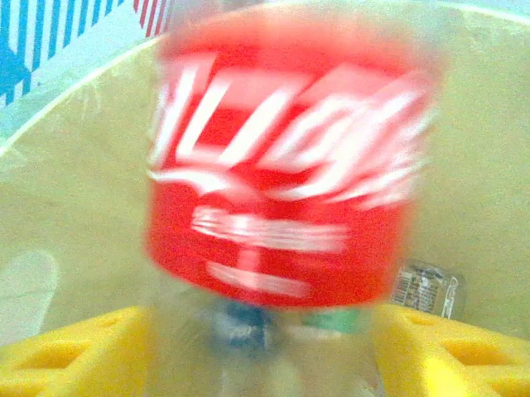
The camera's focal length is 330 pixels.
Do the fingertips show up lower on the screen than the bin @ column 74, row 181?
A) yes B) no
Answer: A) yes
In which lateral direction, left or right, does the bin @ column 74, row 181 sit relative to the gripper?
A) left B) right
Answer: A) left
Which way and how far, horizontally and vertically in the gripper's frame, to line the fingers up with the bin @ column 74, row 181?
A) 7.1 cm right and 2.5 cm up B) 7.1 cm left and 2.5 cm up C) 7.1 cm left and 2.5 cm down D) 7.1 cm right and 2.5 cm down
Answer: B) 7.1 cm left and 2.5 cm up
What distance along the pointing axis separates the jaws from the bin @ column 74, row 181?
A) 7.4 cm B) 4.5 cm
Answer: B) 4.5 cm
